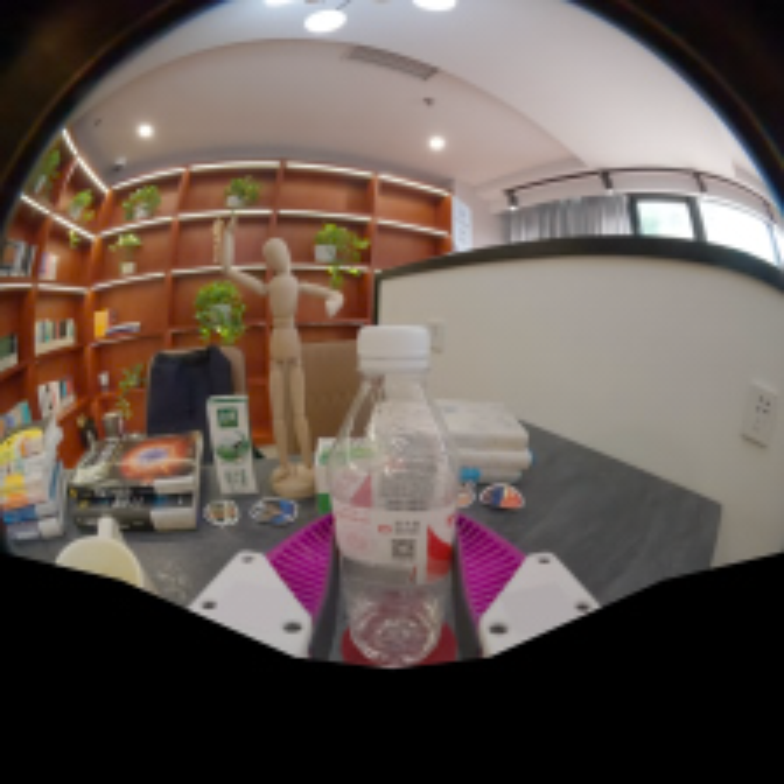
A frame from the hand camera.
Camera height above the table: 9 inches
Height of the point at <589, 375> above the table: 6 inches
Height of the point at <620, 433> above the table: 2 inches
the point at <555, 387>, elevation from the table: 4 inches
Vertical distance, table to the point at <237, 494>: 0 inches
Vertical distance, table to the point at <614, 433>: 2 inches
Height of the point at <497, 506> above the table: 0 inches
